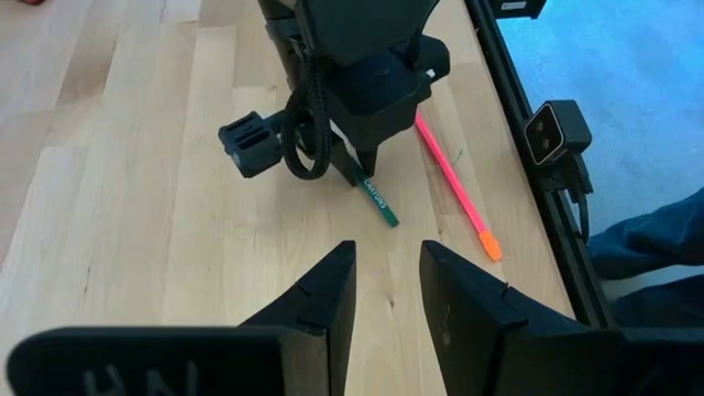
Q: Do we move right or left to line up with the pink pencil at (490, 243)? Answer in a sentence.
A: Aligning the TCP with the pink pencil at (490, 243) requires a shift to the right.
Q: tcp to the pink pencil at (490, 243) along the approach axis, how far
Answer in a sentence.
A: Looking down the gripper's axis, the fingertips are behind the pink pencil at (490, 243) by 181 millimeters.
